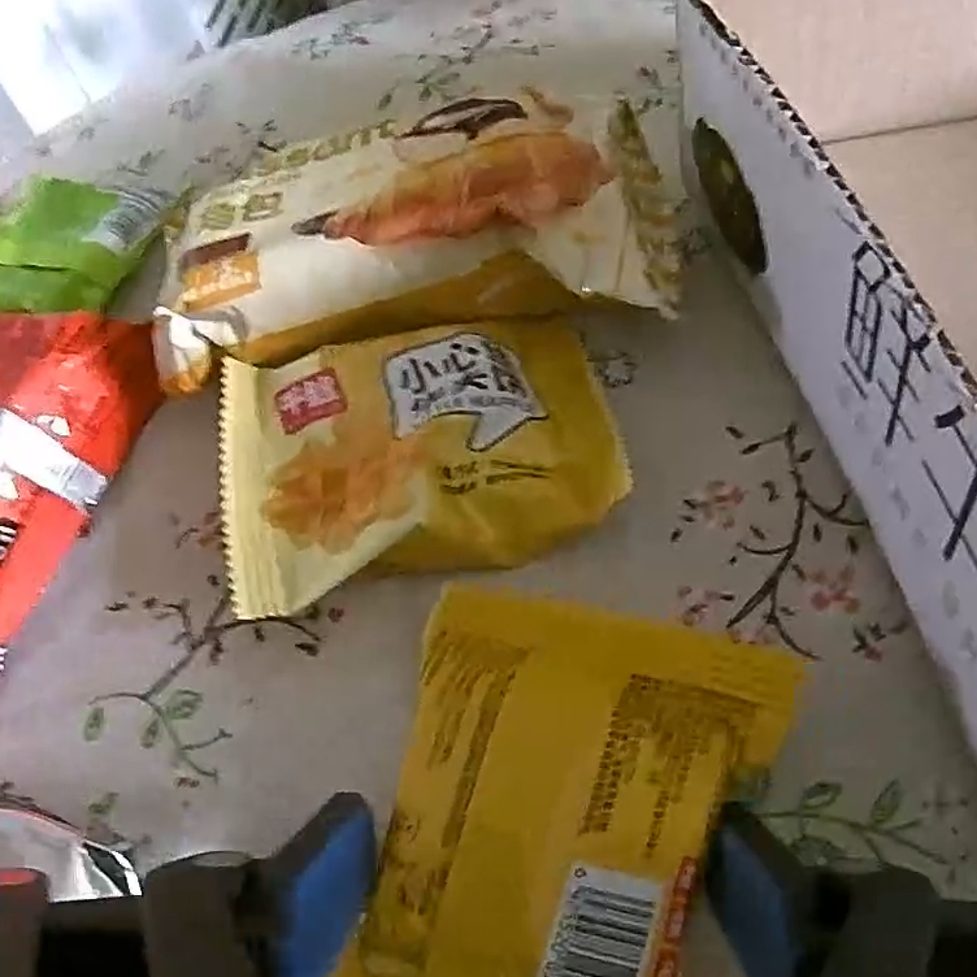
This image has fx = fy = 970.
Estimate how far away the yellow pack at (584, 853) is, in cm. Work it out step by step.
Real span ≈ 4.5 cm
Edge pixels: (395, 805), (695, 881)
Span in the image = √((695 - 395)² + (881 - 805)²) = 309 px
Depth = focal length · real span / span in the image = 970 · 4.5 / 309 = 14.1 cm
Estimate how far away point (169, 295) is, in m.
0.200
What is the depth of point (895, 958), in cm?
7.4
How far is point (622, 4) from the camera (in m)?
0.296
